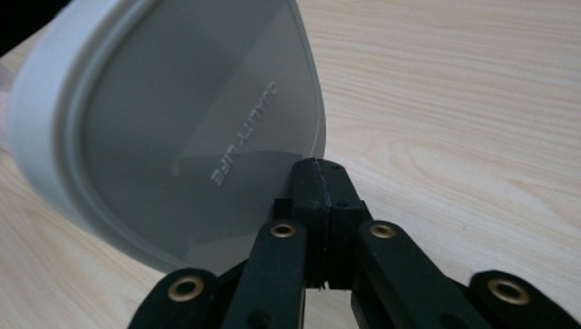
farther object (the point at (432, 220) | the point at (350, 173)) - The point at (350, 173)
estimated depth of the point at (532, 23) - 10.7 in
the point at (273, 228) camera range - 2.9 in
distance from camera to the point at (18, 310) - 8.6 in
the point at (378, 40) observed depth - 11.8 in
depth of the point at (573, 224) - 7.0 in
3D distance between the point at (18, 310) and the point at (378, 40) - 15.0 in
